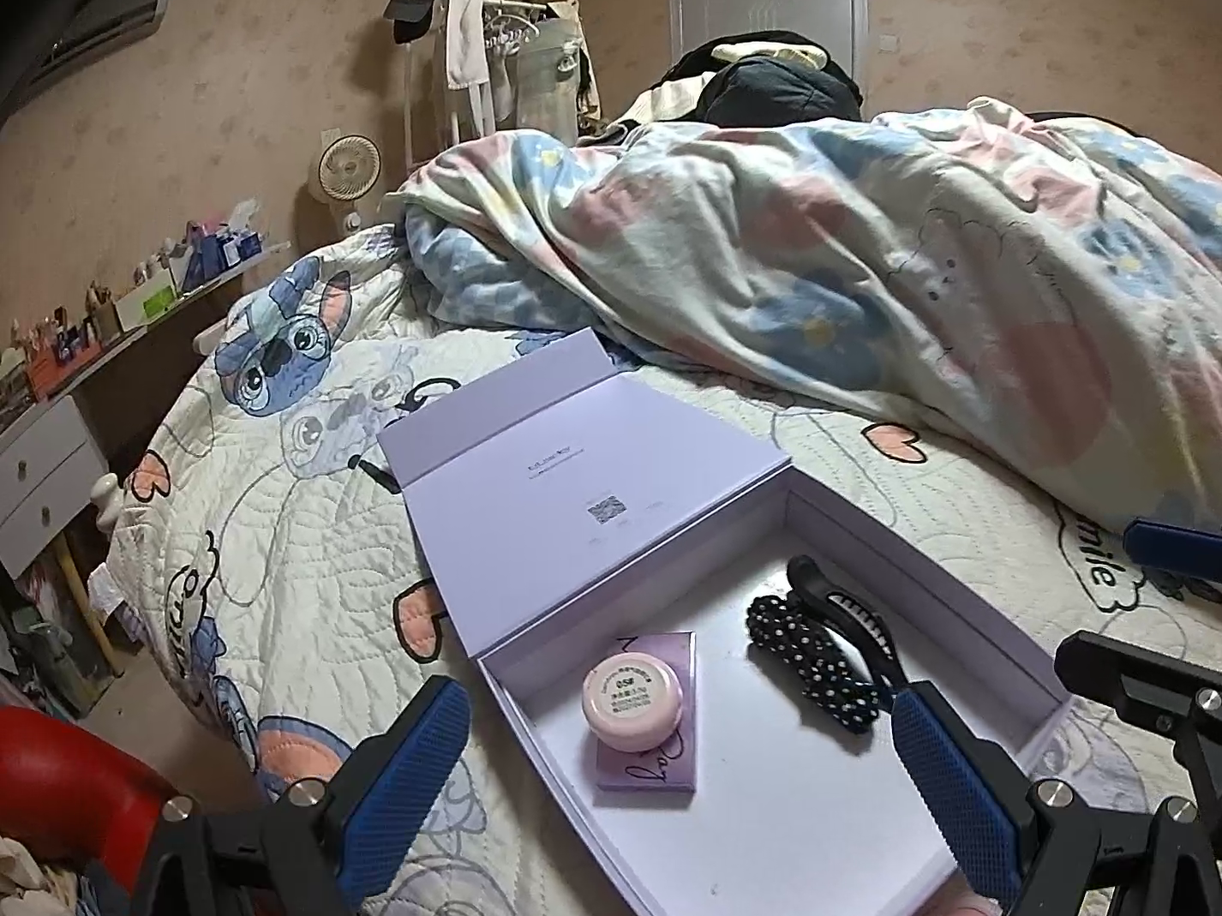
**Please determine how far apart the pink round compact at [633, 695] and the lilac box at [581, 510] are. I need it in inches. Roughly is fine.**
Around 5 inches.

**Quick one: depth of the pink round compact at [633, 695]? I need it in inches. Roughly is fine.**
Around 10 inches.

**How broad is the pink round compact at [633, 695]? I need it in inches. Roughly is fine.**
Around 2 inches.

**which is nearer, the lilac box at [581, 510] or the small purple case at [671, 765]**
The small purple case.

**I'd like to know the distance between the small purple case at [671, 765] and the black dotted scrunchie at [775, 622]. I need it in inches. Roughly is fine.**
Around 4 inches.

